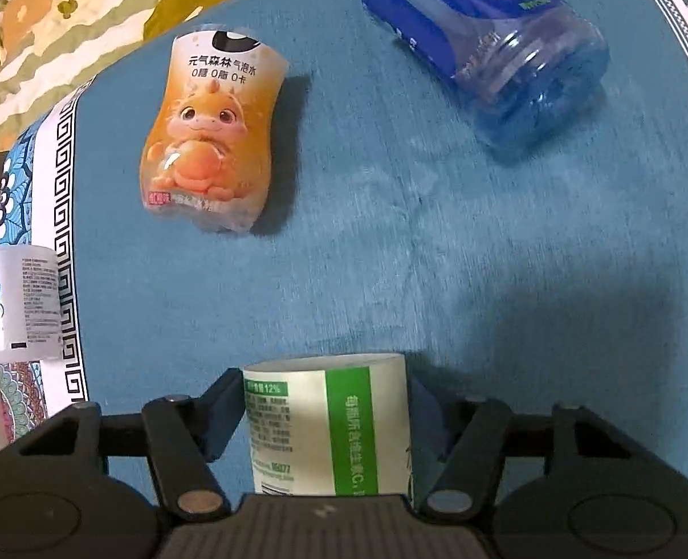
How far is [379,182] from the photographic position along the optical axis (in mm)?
185

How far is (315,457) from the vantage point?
11.2cm

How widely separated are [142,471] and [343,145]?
213 millimetres

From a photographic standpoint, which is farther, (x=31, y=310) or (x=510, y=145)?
(x=31, y=310)

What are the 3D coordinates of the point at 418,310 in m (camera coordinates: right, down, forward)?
(0.031, 0.013, 0.177)

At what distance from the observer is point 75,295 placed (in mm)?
250

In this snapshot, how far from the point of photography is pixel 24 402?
26.9 centimetres

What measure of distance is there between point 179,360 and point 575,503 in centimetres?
20.7

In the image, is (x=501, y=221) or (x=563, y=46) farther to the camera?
(x=501, y=221)

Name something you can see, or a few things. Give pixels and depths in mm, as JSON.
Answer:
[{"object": "orange cup", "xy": [210, 133], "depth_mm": 154}, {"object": "white cup", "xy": [21, 304], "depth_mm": 211}, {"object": "blue cup", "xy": [483, 36], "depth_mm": 118}]

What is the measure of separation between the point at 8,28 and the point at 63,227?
1.02 meters

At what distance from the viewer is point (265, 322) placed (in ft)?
0.66

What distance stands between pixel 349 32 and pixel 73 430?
210 mm

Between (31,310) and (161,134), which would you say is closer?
(161,134)

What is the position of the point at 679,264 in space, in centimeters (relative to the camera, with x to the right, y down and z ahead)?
(14.4, -0.6, 13.9)

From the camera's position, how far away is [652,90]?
144mm

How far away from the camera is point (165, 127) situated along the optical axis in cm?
15.6

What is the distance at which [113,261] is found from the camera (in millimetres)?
238
